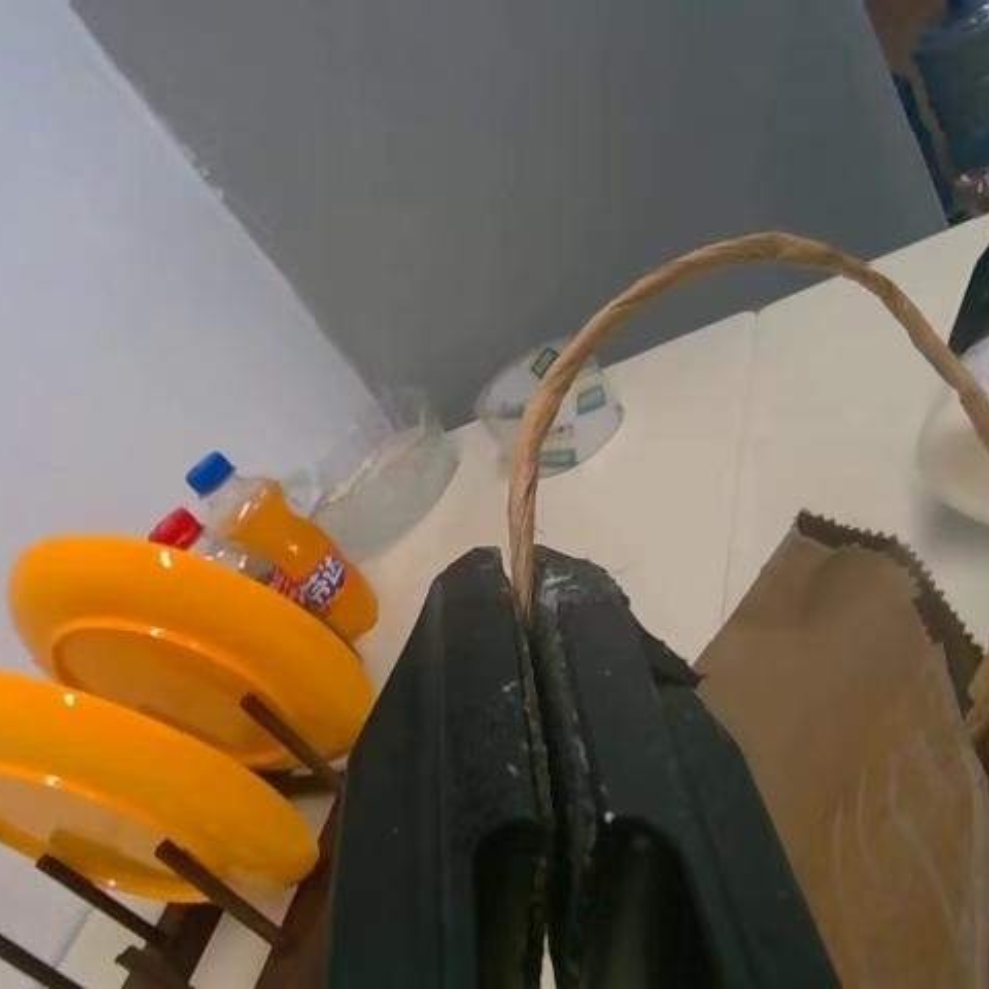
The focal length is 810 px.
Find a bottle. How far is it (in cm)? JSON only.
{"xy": [248, 509], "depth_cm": 50.9}
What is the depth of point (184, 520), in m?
0.454
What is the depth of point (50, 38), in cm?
66.7
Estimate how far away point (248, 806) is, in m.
0.307
